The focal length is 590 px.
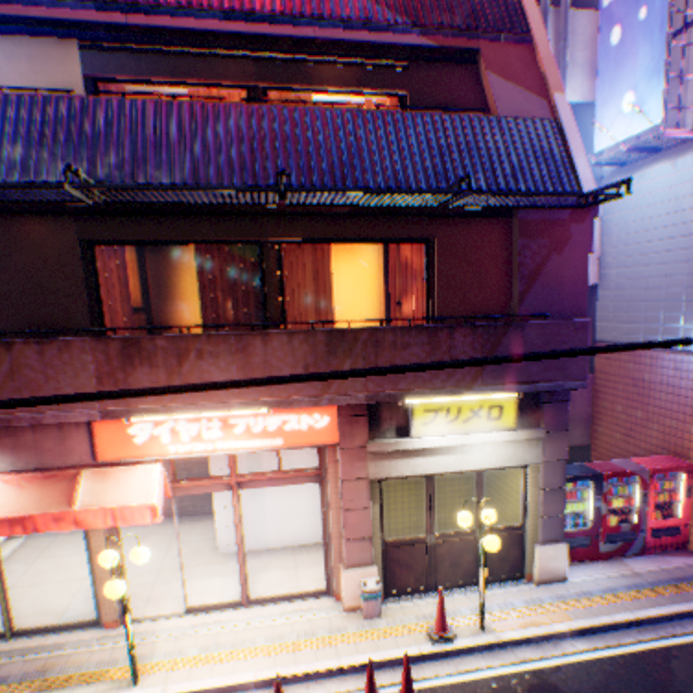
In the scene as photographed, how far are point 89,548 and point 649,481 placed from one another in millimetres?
11443

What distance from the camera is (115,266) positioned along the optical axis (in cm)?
1069

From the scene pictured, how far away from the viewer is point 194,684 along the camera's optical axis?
8.85m

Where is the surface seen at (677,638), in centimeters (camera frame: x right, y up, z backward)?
(590, -520, -931)

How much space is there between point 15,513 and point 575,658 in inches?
369

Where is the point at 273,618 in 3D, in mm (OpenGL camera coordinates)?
(-1361, -5179, -10686)

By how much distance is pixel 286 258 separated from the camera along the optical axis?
1103 centimetres

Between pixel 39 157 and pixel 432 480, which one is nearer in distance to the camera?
pixel 39 157

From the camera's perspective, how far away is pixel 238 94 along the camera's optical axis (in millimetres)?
12534

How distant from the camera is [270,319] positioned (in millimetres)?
10832

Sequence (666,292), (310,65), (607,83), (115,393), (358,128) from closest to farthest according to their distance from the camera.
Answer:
(115,393)
(358,128)
(310,65)
(666,292)
(607,83)

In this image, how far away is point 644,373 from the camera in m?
14.1

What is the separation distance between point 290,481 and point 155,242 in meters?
4.78

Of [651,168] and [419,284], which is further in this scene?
[651,168]

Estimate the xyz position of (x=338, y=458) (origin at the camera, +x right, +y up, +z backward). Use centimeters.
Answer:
(-12, -215, -1092)

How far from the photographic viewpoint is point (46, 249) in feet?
33.5

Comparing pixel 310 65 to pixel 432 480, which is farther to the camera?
pixel 310 65

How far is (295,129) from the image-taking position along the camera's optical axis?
10.1 metres

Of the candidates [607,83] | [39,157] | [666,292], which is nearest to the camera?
[39,157]

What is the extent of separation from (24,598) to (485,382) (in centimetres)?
1045

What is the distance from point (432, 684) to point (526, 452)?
463 centimetres

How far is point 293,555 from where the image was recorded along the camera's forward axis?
534 inches

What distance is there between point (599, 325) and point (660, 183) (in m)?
4.00
